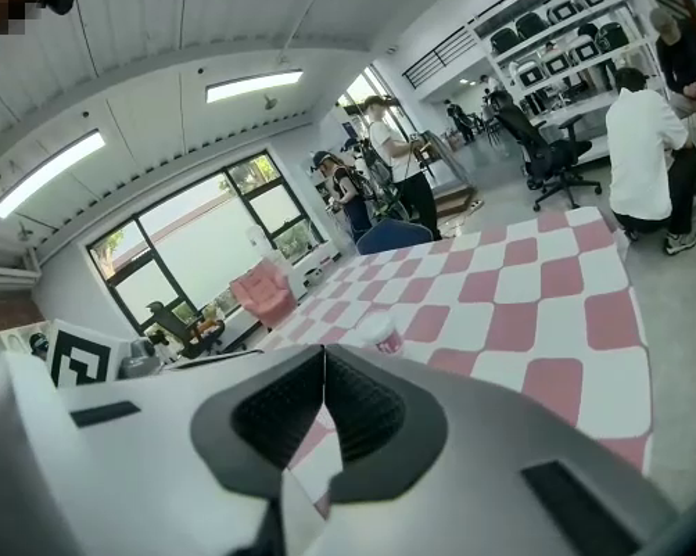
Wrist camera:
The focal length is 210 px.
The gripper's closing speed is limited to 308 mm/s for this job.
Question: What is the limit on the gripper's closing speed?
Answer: 308 mm/s

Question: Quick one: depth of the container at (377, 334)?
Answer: about 0.30 m

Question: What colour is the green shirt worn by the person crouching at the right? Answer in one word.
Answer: White

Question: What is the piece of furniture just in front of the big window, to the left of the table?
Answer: A pink armchair

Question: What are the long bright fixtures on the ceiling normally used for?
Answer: Lighting the room

